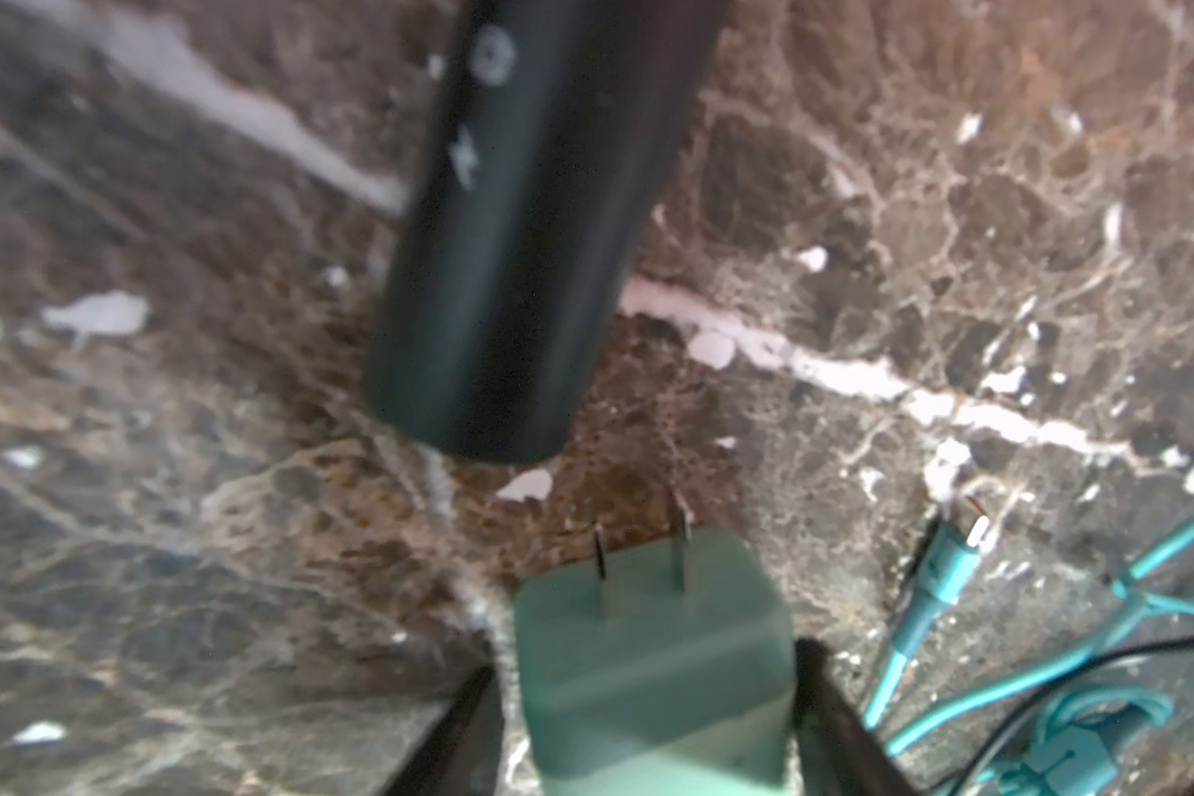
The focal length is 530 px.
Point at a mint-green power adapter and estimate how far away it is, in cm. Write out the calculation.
Pixel: (691, 785)
Edges: (531, 743), (795, 673)
Apparent size = sqrt((795 - 531)**2 + (743 - 673)**2) = 273 px
True size ~ 3.9 cm
Depth = focal length * true size / apparent size = 530 * 3.9 / 273 = 7.6 cm
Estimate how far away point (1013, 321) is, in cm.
10.2
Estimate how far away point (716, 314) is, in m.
0.083
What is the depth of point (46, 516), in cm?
6.6
